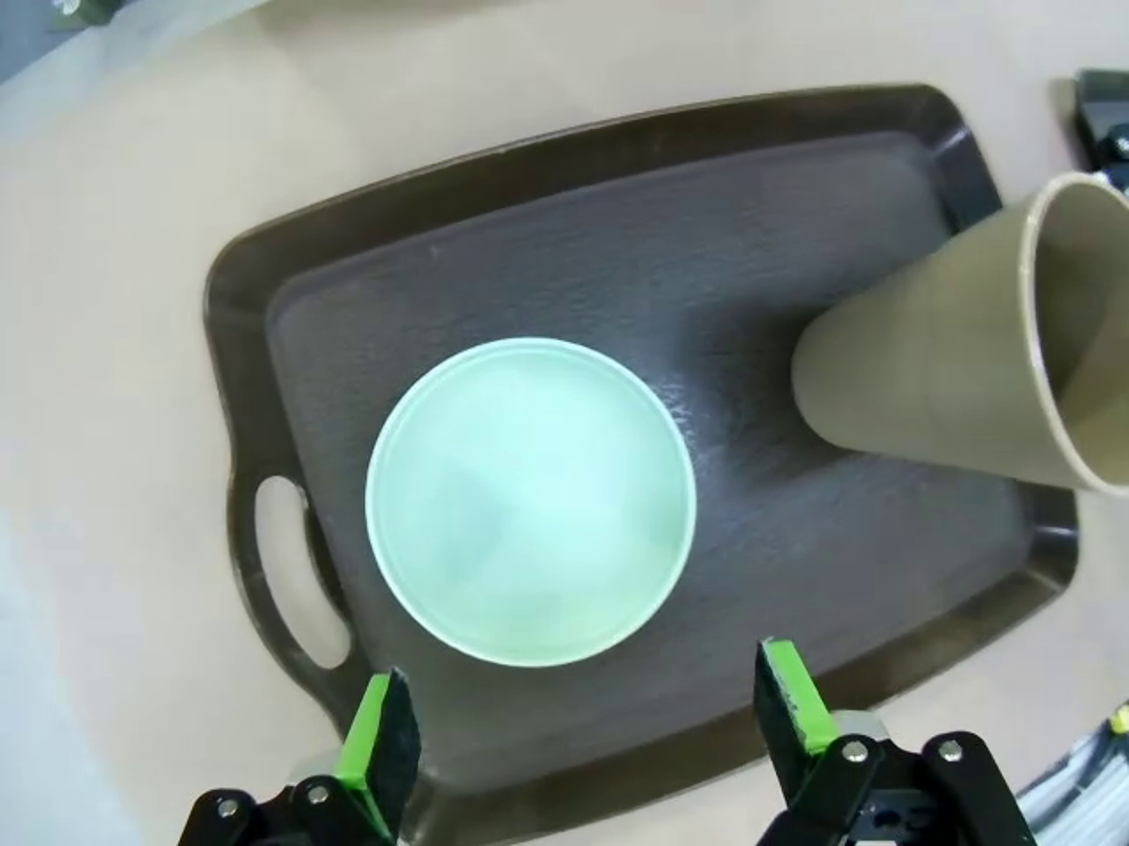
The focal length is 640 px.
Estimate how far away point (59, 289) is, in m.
0.24
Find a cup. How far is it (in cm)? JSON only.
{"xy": [962, 381], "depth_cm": 16.4}
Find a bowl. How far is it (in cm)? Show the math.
Location: (531, 501)
Edges: (530, 337), (530, 667)
Span in the image = 667 - 337 = 330 px
Physical span: about 12.9 cm
Distance from the camera = focal length * physical span / span in the image = 640 * 12.9 / 330 = 25.0 cm
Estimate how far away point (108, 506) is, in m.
0.24
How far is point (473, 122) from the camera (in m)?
0.27
